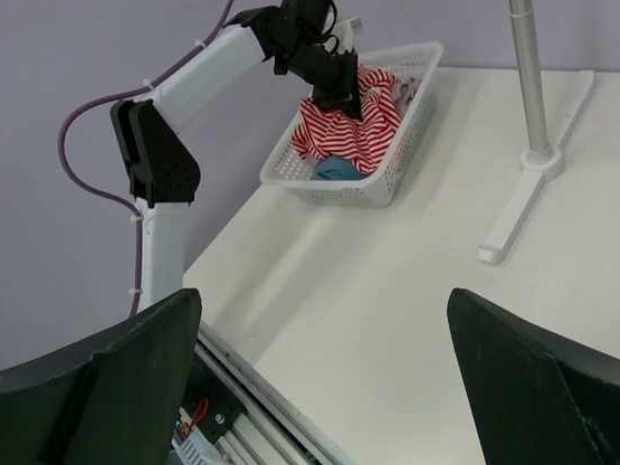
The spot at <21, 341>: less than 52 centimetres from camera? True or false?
False

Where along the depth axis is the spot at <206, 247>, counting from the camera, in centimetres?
Approximately 99.0 centimetres.

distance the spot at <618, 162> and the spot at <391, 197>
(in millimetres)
Looks like 326 millimetres.

